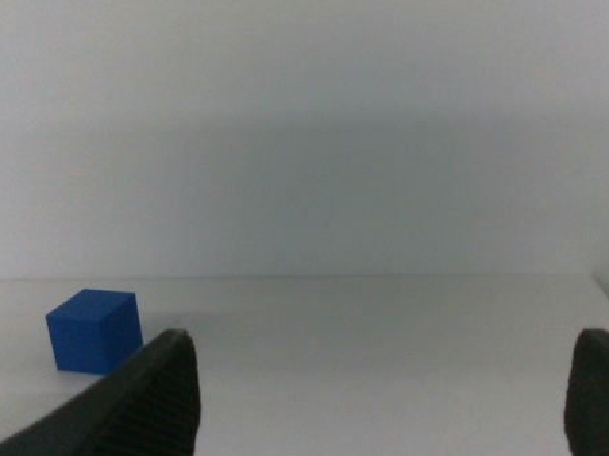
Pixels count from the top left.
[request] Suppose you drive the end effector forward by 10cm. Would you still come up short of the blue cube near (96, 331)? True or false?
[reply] true
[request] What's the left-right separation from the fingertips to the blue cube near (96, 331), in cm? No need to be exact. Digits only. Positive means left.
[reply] 21
